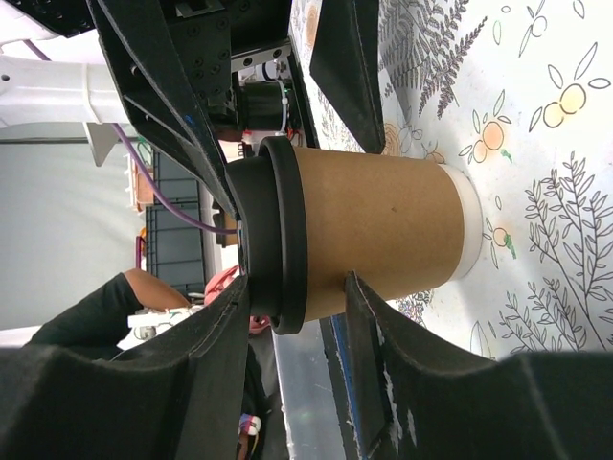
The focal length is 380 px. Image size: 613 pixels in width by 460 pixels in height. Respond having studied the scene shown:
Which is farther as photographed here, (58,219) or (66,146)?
(66,146)

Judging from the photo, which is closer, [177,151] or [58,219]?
[177,151]

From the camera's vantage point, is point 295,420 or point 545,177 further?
point 295,420

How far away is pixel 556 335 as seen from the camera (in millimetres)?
137

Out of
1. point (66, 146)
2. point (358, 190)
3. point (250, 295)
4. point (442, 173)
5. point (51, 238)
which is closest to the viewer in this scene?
point (250, 295)

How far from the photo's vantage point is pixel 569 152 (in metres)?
0.13

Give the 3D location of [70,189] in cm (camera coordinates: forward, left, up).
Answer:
(282.9, 179.4, 34.1)

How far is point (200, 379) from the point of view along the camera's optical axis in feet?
0.21

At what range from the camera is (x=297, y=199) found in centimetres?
13.8

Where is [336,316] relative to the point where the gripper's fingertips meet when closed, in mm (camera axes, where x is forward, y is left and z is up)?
(241, -32, -66)

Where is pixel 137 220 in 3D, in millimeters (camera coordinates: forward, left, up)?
(2823, 1276, 100)

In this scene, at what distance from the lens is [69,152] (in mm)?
2950

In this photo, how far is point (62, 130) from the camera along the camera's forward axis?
9.798 ft

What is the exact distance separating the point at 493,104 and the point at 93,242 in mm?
3023

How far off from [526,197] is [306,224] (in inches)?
3.38

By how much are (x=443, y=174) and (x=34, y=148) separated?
3553mm

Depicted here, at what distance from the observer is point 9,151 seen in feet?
9.35

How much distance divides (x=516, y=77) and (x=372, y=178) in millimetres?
67

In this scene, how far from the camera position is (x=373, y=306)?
4.25 inches

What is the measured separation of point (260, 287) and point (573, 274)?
0.11 meters

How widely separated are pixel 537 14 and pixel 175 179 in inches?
108.99

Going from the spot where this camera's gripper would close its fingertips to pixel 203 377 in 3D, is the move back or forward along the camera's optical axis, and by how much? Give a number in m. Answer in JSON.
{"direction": "back", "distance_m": 0.083}

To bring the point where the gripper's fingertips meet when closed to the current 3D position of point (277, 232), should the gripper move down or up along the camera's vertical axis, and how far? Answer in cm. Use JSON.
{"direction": "up", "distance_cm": 2.0}

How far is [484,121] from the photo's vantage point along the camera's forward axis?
6.42 inches

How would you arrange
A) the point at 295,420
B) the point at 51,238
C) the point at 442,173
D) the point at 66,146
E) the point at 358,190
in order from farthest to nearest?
the point at 66,146, the point at 51,238, the point at 295,420, the point at 442,173, the point at 358,190

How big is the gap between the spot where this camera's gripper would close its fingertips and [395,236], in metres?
0.04

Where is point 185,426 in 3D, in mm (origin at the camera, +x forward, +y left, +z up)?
(60, 19, -31)
